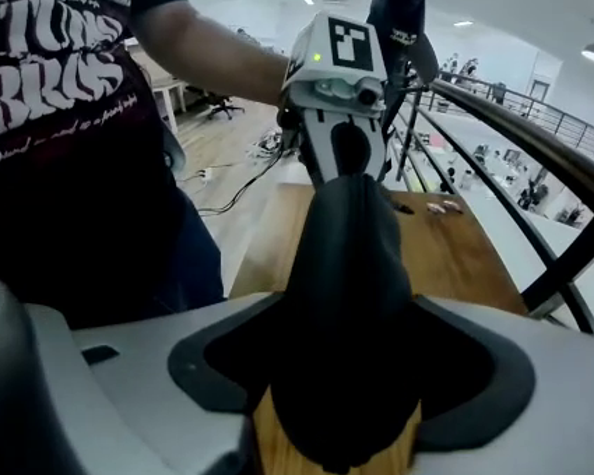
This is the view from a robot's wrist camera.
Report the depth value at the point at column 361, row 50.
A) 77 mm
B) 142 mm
B
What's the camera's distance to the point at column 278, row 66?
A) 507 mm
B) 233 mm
B
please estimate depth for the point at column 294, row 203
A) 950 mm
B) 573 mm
B
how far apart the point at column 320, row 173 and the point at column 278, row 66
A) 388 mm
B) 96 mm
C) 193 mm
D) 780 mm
C
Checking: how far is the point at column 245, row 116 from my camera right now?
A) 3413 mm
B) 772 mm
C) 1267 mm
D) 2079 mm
A
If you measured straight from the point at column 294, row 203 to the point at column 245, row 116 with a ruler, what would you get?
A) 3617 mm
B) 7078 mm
A
